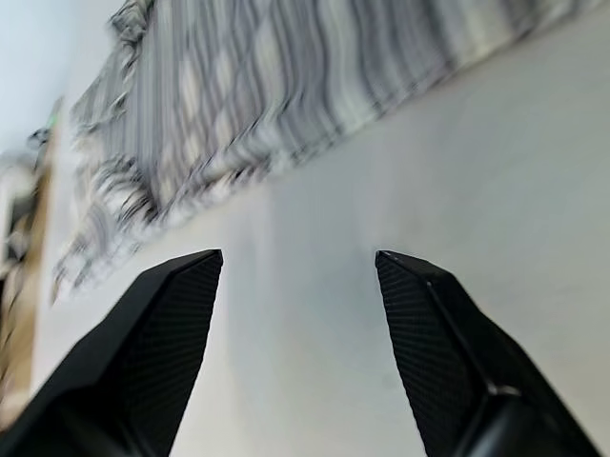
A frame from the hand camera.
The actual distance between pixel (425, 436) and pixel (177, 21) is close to 32.3 centimetres.
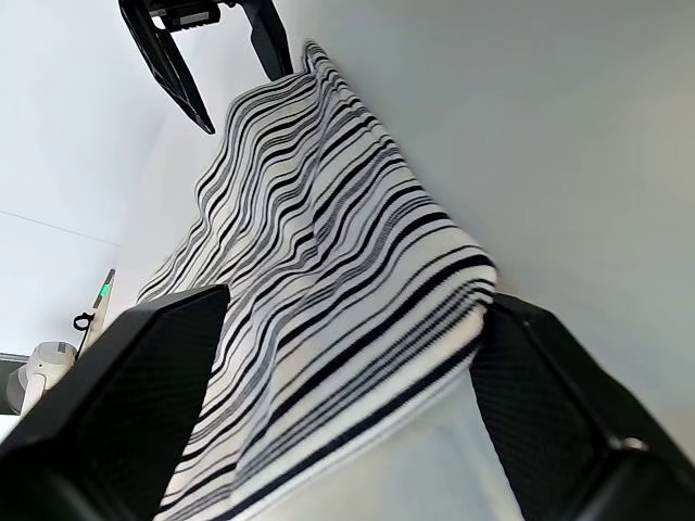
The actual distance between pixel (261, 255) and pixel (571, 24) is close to 17.2 centimetres.
